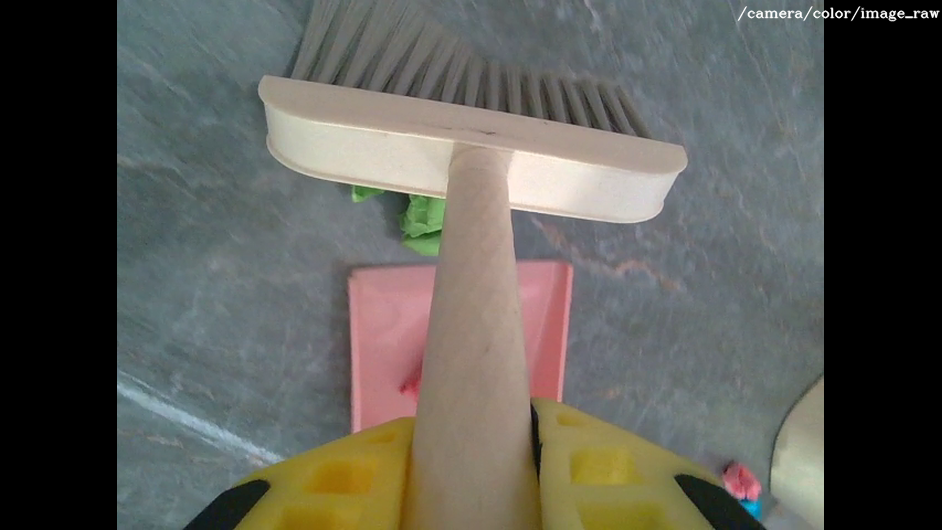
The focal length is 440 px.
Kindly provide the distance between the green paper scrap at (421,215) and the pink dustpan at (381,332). 6.9 centimetres.
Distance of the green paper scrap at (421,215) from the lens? 21.0 centimetres.
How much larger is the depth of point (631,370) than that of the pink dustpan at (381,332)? 13.2 centimetres.
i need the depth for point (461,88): 18.1 centimetres.
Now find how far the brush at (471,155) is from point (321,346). 13.2 centimetres.
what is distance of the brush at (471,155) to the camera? 14.2 centimetres.
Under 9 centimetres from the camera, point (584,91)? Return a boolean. False
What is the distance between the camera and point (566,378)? 32.5 centimetres.
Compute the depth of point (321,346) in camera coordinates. 21.9 centimetres.
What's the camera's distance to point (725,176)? 34.9 centimetres.
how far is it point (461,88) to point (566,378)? 22.7 centimetres.
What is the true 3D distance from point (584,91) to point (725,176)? 22.2 centimetres.
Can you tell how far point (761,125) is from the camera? 35.5 centimetres.
